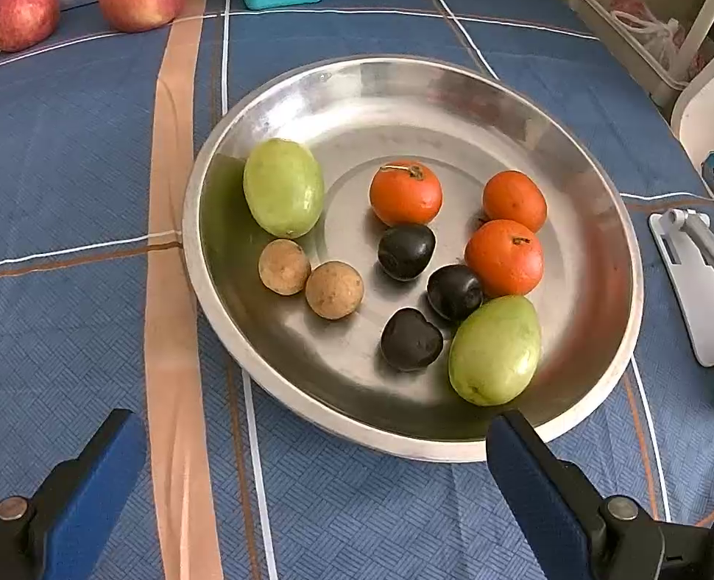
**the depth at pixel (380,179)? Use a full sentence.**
The camera is separated from pixel (380,179) by 21.6 centimeters.

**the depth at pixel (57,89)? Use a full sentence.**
The camera is separated from pixel (57,89) by 25.7 centimeters.

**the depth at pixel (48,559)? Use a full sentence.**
The camera is separated from pixel (48,559) by 5.0 centimeters.

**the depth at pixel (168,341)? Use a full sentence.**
The camera is separated from pixel (168,341) by 19.2 centimeters.

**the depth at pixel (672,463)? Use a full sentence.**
The camera is separated from pixel (672,463) by 19.2 centimeters.

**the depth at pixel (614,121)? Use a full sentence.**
The camera is separated from pixel (614,121) by 31.4 centimeters.

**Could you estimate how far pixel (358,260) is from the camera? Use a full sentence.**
The camera is separated from pixel (358,260) by 22.4 centimeters.

